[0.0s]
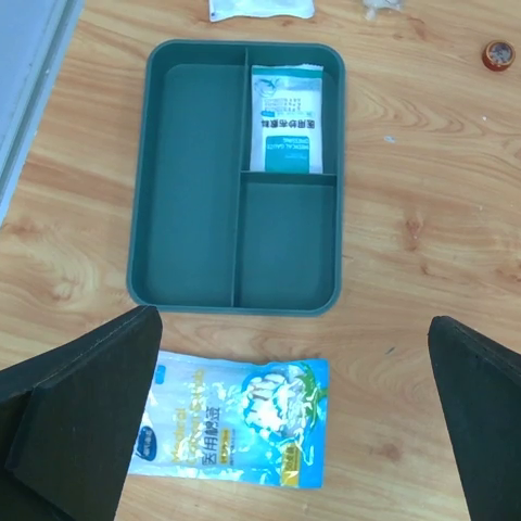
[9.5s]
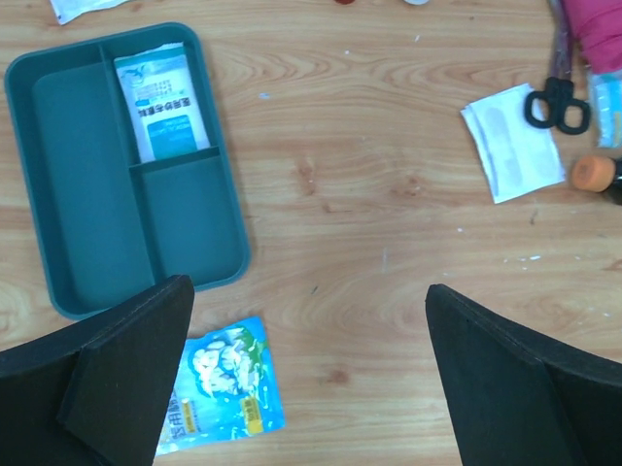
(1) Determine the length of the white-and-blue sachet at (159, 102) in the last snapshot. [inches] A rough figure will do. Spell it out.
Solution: four inches
